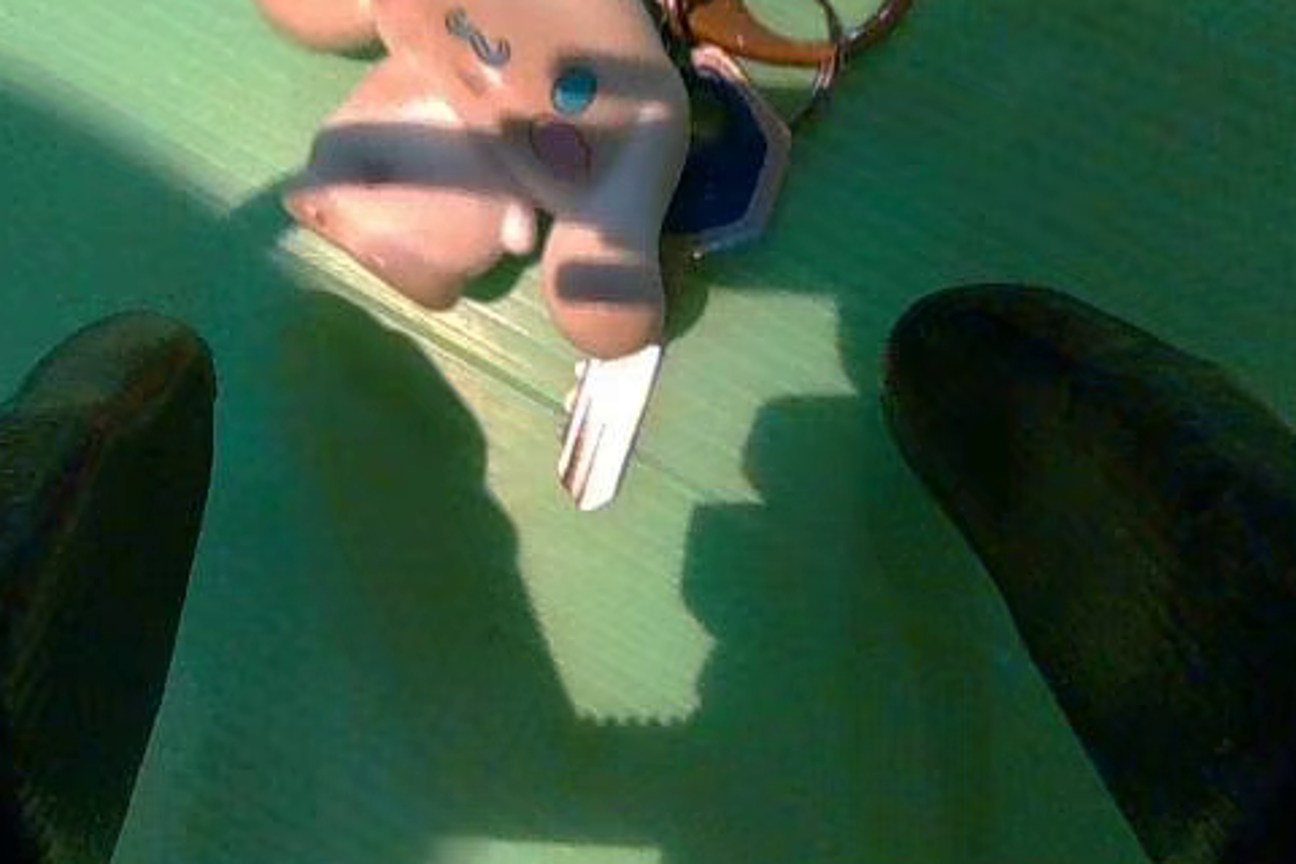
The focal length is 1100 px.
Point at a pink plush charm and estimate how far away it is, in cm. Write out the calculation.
Pixel: (487, 101)
Edges: (319, 133), (687, 133)
Size in the image = 687 − 319 = 368 px
Real size ≈ 3.5 cm
Distance from the camera = focal length × real size / size in the image = 1100 × 3.5 / 368 = 10.5 cm
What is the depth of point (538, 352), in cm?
11.6
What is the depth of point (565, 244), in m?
0.10
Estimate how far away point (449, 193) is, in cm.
10.1
